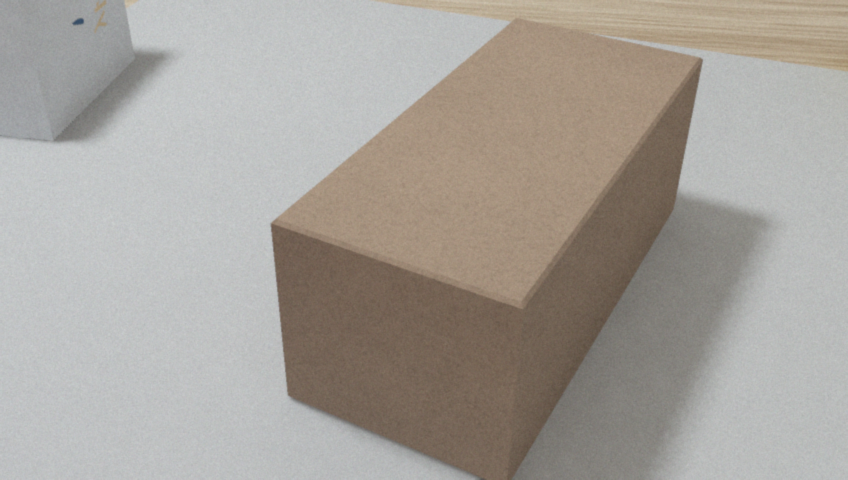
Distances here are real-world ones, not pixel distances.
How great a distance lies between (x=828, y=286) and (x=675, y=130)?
2.27 inches

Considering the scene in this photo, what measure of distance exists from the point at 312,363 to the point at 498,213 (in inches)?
2.03

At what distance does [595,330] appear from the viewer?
0.744 ft

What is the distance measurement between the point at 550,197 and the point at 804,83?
7.67 inches

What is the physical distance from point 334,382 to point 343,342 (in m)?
0.013

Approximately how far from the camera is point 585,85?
0.769ft

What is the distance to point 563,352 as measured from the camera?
0.203 meters

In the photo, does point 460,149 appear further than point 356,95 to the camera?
No

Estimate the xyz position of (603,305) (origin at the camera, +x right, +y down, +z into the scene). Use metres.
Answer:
(0.042, 0.015, 0.227)

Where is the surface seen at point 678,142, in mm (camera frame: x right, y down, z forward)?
(67, -26, 252)

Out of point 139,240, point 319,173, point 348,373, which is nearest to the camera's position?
point 348,373

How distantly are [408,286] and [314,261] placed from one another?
0.021 m

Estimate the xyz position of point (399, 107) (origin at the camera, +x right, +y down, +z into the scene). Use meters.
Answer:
(-0.008, -0.045, 0.327)

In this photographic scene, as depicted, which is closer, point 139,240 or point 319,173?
point 139,240

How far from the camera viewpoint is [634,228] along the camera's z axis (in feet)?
0.764

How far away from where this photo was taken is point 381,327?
18.6 centimetres

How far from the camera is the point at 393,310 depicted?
18.2 centimetres

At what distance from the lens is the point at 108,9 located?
0.330m

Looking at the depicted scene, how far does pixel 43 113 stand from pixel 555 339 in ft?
0.621

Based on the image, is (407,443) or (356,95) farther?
(356,95)

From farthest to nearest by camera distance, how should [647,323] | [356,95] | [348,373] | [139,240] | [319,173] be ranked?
1. [356,95]
2. [319,173]
3. [139,240]
4. [647,323]
5. [348,373]

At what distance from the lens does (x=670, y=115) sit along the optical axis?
0.232m

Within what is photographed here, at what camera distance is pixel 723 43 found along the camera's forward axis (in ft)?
1.227
